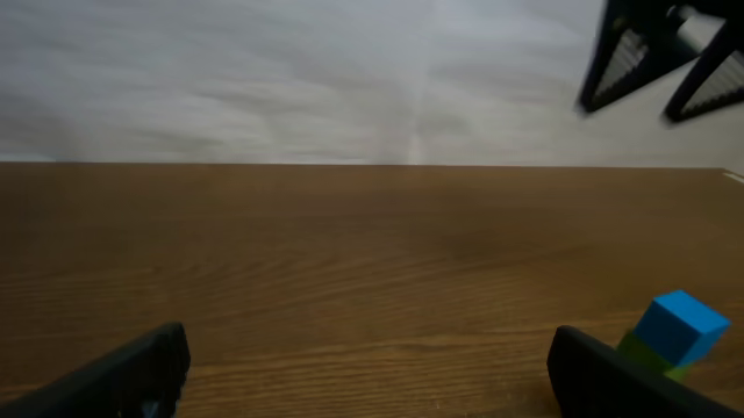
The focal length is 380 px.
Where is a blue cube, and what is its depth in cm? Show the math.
Pixel: (680, 326)
Edge pixels: (659, 355), (699, 302)
Apparent size = √((699 - 659)² + (355 - 302)²) = 66 px
Actual size ≈ 4.0 cm
Depth = focal length · actual size / apparent size = 380 · 4.0 / 66 = 23.0 cm
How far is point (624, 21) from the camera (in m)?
0.232
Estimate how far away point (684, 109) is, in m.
0.305
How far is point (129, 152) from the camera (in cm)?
57.5
